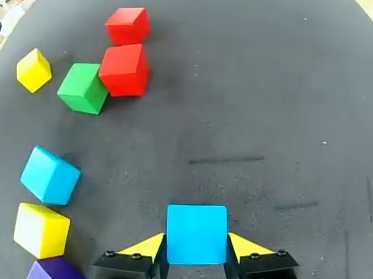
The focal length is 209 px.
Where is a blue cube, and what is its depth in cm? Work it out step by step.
Pixel: (198, 232)
Edge pixels: (166, 234), (227, 234)
Apparent span = 227 - 166 = 61 px
Actual span ≈ 2.9 cm
Distance from the camera = focal length · actual span / apparent span = 209 · 2.9 / 61 = 9.9 cm
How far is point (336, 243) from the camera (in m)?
0.125
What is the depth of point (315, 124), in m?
0.152
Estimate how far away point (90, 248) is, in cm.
12.3
